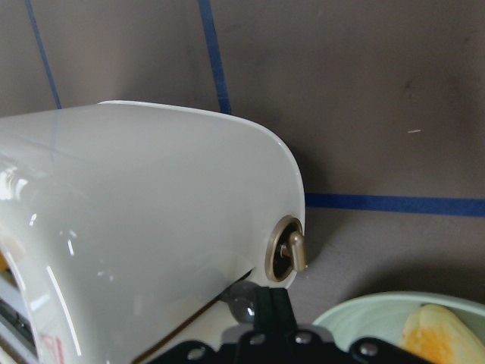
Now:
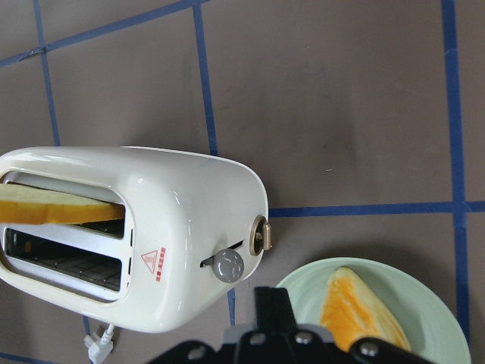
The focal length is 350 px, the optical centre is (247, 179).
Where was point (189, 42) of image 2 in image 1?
out of view
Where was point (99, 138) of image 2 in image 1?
[92, 89]
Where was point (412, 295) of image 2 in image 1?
out of view
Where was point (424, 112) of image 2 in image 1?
out of view
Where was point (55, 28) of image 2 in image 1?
out of view
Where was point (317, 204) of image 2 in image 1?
[391, 191]
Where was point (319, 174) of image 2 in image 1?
[395, 138]
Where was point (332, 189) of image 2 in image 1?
[419, 166]
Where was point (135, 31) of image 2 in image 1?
out of view
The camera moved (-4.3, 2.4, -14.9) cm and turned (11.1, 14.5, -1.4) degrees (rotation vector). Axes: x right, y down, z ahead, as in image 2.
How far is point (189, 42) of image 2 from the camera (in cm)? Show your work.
In image 1: out of view, so can't triangulate
Estimated depth ≈ 39.3 cm
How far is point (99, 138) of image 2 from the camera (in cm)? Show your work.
In image 1: (92, 89)
Lens distortion: small
With the camera's turn undone = (92, 89) rotated by (-11.1, -14.5, 1.4) degrees = (-20, 145)
Parallax in x = -20 - 99 = -119 px
Pixels from centre = -20 - 247 = -267 px
Depth = (focal length * move right - pixels from centre * move ahead) / parallax = (350 * (-4.3) - (-267) * (-14.9)) / (-119) = (-1505 - 3978.3) / (-119) = -5483.3 / (-119) = 46.1 cm
